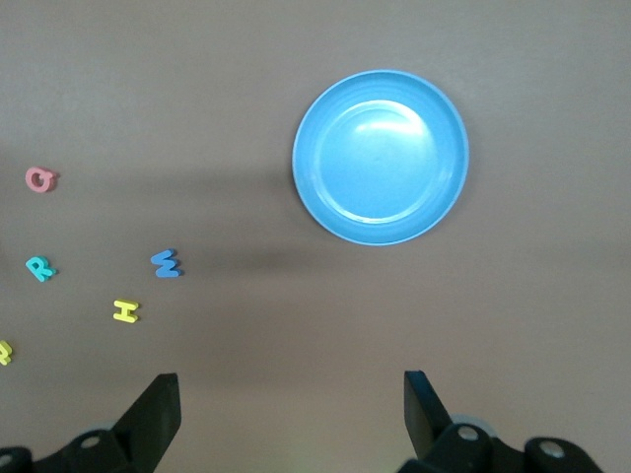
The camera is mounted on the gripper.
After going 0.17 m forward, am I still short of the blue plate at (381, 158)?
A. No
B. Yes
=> B.
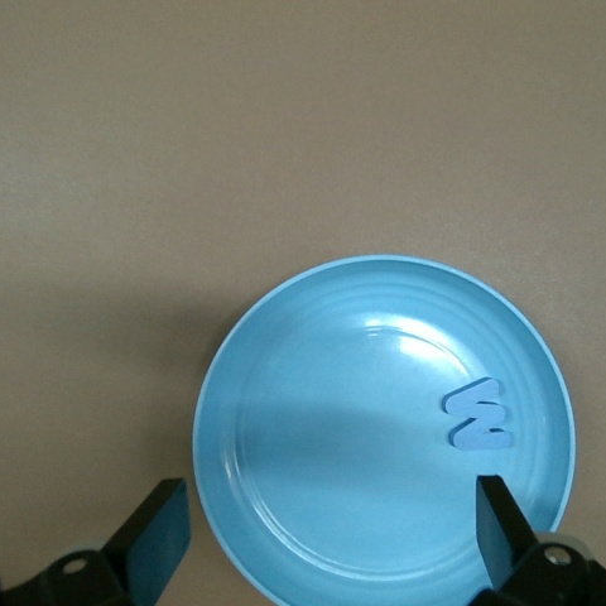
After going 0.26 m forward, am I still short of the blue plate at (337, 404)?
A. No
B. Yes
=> A.
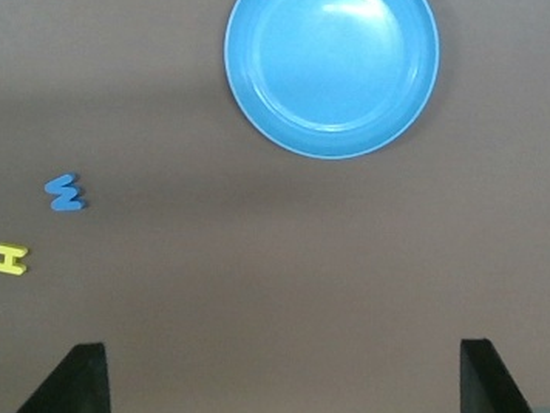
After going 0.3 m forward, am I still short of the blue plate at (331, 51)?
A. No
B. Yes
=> B.
